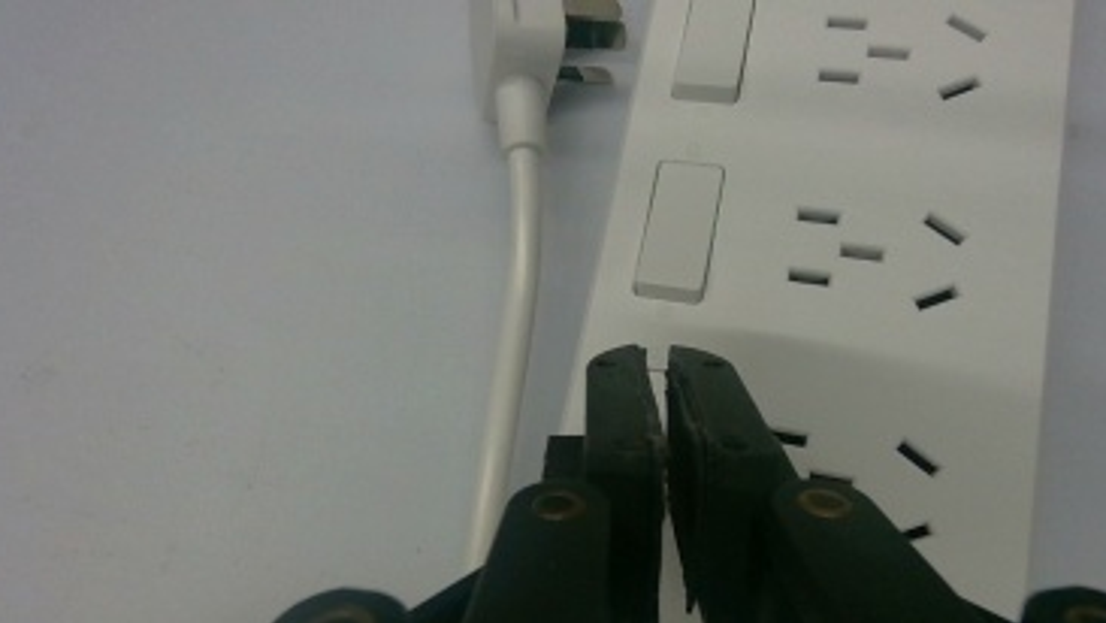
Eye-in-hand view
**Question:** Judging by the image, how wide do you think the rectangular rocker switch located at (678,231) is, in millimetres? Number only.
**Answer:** 14

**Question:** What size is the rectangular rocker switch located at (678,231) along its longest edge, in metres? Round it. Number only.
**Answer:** 0.03

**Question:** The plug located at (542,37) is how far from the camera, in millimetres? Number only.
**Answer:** 143

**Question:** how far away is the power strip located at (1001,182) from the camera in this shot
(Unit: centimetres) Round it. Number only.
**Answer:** 12

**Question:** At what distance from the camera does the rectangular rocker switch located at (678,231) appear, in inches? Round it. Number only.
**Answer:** 5

